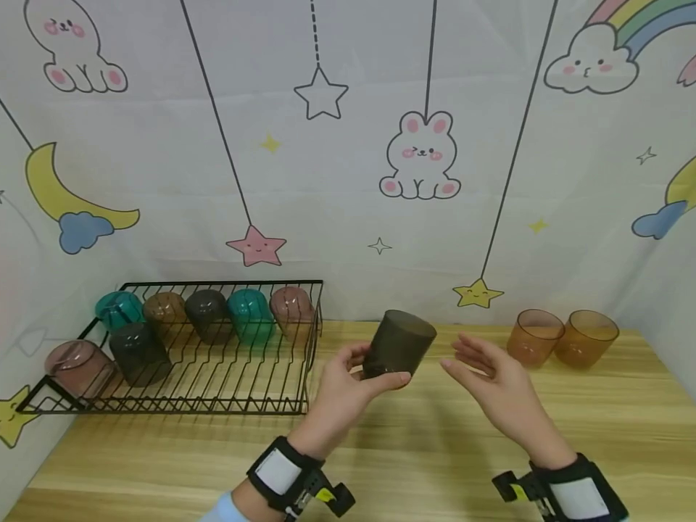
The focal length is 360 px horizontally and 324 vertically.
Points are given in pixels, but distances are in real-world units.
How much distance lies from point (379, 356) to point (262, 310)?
303mm

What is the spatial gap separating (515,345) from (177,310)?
0.64 metres

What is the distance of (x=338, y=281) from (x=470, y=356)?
0.964 ft

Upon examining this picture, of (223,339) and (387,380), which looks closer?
(387,380)

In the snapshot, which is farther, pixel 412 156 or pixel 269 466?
pixel 412 156

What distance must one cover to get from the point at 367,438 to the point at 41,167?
67.4 cm

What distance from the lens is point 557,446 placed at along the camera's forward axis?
35.2 centimetres

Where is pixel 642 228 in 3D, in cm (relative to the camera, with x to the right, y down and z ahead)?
(45.7, -5.6, 54.9)

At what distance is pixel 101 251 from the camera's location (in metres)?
0.65

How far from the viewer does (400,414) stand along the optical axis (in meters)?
0.59

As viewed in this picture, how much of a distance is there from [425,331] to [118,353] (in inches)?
19.23

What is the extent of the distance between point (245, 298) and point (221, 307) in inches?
1.98

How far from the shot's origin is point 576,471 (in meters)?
0.34

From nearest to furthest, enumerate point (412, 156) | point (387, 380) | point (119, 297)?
point (387, 380)
point (412, 156)
point (119, 297)

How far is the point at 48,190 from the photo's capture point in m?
0.55

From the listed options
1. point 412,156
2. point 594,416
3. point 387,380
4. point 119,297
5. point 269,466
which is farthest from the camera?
point 119,297

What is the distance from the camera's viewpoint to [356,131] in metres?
0.49

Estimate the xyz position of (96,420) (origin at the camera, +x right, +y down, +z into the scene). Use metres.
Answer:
(-0.408, 0.287, 0.579)

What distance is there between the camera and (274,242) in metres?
0.63

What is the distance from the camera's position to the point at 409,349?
1.507 feet

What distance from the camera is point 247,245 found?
634 mm

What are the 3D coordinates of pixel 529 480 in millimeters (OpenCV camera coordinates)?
(188, 252, 366)

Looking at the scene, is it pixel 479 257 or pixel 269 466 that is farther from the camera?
pixel 479 257
